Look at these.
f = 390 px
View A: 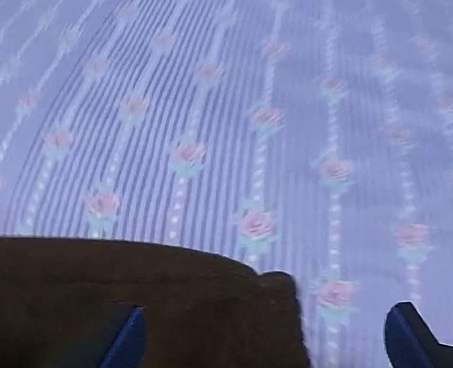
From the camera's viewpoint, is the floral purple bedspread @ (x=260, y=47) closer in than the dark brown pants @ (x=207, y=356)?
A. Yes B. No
B. No

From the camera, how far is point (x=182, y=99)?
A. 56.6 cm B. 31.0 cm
B. 31.0 cm

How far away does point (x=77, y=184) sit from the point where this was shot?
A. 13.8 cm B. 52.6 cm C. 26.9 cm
C. 26.9 cm

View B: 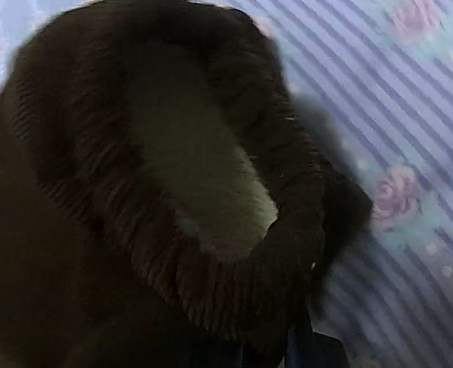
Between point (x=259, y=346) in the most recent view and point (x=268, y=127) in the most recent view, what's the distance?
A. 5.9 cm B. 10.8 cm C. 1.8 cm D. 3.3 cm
A. 5.9 cm

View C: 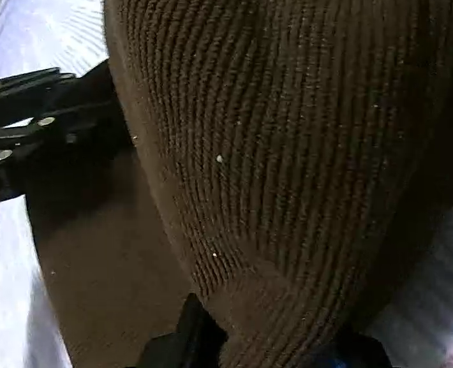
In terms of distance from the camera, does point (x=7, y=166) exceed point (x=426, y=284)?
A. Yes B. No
A. Yes

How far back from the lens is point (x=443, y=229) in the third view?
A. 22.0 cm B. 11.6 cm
B. 11.6 cm

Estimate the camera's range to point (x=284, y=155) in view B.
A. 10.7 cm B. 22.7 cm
A. 10.7 cm

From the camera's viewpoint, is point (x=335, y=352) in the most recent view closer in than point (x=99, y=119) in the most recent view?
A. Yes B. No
A. Yes

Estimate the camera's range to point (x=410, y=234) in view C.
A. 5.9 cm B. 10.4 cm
B. 10.4 cm

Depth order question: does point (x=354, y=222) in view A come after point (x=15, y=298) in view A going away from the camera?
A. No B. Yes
B. Yes

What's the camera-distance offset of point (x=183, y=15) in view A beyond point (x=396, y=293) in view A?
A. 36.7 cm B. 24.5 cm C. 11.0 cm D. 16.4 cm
D. 16.4 cm

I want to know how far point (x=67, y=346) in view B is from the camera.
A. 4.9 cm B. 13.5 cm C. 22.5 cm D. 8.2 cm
B. 13.5 cm

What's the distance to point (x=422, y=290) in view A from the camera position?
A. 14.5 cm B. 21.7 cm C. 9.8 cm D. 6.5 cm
B. 21.7 cm

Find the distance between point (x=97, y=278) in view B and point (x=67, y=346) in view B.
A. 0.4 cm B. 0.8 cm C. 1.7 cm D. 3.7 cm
D. 3.7 cm

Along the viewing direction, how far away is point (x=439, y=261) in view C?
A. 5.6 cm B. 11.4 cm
B. 11.4 cm

